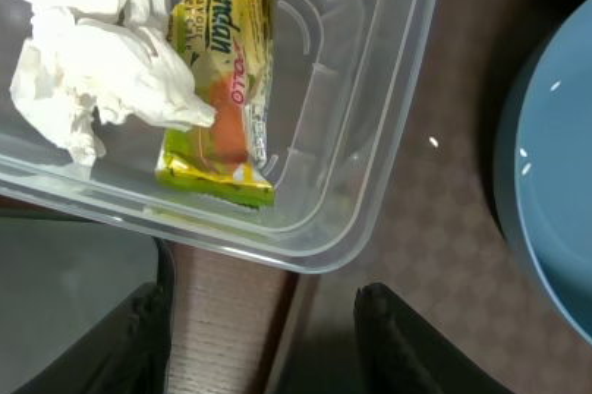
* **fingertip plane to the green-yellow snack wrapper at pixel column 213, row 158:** 0.123m.
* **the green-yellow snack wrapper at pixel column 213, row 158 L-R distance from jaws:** 0.021m to the left.
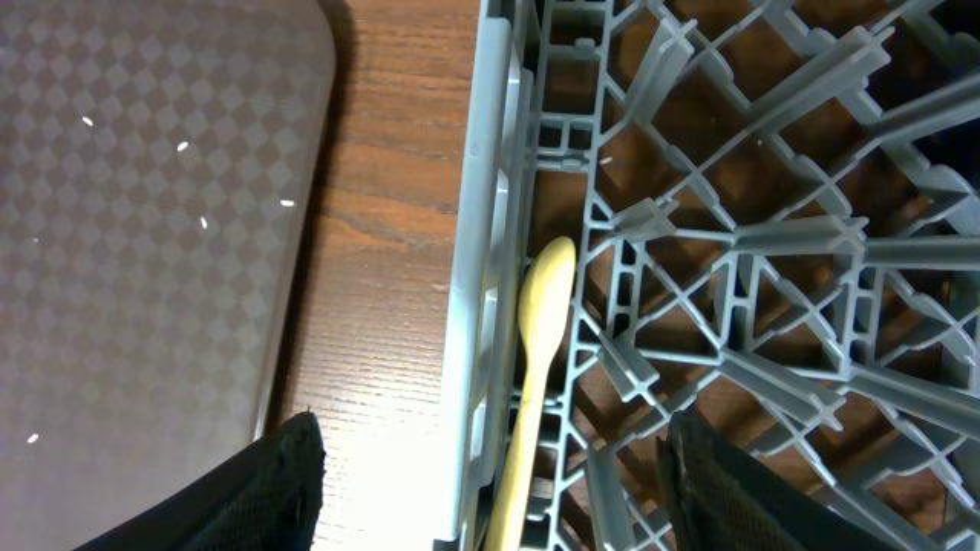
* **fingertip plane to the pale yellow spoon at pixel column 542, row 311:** 0.113m.
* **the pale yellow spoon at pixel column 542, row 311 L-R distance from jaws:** 0.024m to the right.
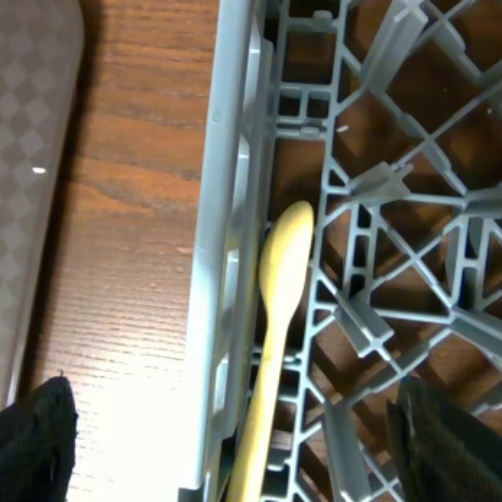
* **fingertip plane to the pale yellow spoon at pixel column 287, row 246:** 0.117m.
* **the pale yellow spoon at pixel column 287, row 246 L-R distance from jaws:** 0.026m to the right.
